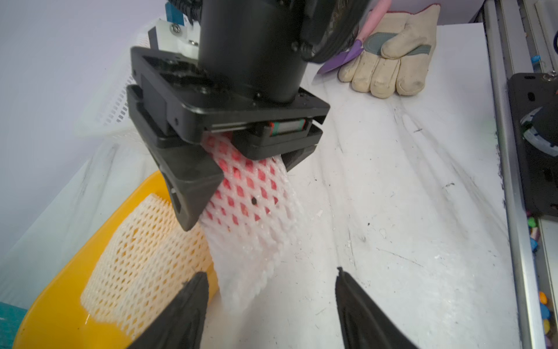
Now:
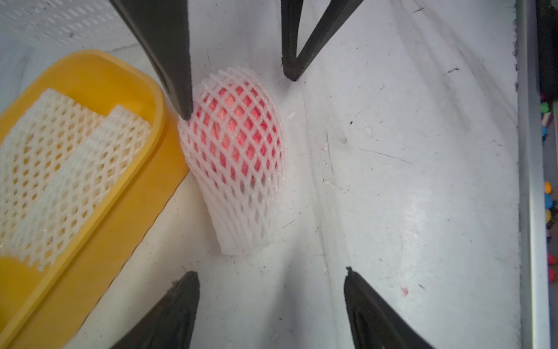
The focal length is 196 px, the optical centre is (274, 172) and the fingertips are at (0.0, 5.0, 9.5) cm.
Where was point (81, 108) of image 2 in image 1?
[168, 206]
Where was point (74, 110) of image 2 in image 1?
[164, 208]
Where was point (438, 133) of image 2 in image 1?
[441, 240]
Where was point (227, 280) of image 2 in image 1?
out of view
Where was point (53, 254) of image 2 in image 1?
[144, 326]
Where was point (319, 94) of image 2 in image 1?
[341, 196]
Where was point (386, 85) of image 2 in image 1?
[396, 193]
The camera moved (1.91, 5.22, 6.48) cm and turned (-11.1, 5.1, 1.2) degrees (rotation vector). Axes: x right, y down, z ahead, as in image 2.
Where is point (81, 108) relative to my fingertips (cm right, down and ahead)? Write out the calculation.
Match in image 1: (168, 206)
Lens distortion: small
Corrected for the turn = (168, 206) rotated by (11.1, -5.1, -1.2) degrees = (147, 171)
Parallax in x = 147 − 81 = 66 px
Pixels from centre = 147 − 274 = -127 px
Depth = (focal length × move right − pixels from centre × move ahead) ÷ parallax = (196 × 1.91 − (-127) × 6.48) ÷ 66 = (374.36 − (-822.96)) ÷ 66 = 1197.32 ÷ 66 = 18.1 cm
Right of the camera ≈ -17.9 cm
Down from the camera ≈ -5.5 cm
Offset = (right, down, depth) − fingertips = (-17.9, -5.5, 18.1) − (0.0, 5.0, 9.5) = (-17.9, -10.5, 8.6) cm
Would the fingertips close on that exact spot? no
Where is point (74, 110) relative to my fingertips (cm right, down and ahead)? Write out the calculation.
Match in image 1: (164, 208)
Lens distortion: small
Corrected for the turn = (164, 208) rotated by (11.1, -5.1, -1.2) degrees = (143, 173)
Parallax in x = 143 − 74 = 69 px
Pixels from centre = 143 − 274 = -131 px
Depth = (focal length × move right − pixels from centre × move ahead) ÷ parallax = (196 × 1.91 − (-131) × 6.48) ÷ 69 = (374.36 − (-848.88)) ÷ 69 = 1223.24 ÷ 69 = 17.7 cm
Right of the camera ≈ -18.1 cm
Down from the camera ≈ -5.2 cm
Offset = (right, down, depth) − fingertips = (-18.1, -5.2, 17.7) − (0.0, 5.0, 9.5) = (-18.1, -10.2, 8.2) cm
Would the fingertips close on that exact spot? no
